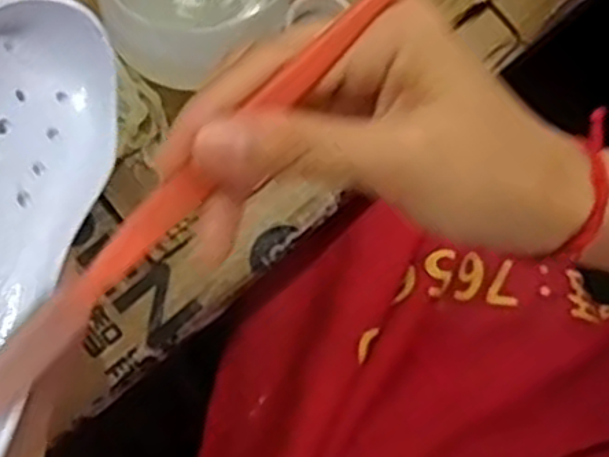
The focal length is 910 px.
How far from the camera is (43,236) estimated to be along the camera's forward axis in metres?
0.295

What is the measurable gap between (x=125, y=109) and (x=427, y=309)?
0.620 feet

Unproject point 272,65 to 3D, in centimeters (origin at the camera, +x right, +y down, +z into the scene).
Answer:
(-1.0, -4.8, 26.5)

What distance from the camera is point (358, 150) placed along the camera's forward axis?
10.11 inches

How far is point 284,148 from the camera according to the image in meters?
0.258

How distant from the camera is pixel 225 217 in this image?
269 millimetres

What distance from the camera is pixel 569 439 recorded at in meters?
0.470

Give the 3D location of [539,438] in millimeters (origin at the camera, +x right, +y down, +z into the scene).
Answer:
(112, 101, 466)

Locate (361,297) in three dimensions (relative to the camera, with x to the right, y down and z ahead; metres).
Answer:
(0.029, 0.036, 0.491)

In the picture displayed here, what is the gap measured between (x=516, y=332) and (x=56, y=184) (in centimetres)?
28.1

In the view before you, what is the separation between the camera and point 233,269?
46.0cm

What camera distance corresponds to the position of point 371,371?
46.7cm

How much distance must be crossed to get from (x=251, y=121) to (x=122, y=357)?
0.722 feet

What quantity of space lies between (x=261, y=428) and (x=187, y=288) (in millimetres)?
80

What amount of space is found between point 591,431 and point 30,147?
315 mm

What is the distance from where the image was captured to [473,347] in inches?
19.22

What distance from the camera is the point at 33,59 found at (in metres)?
0.326
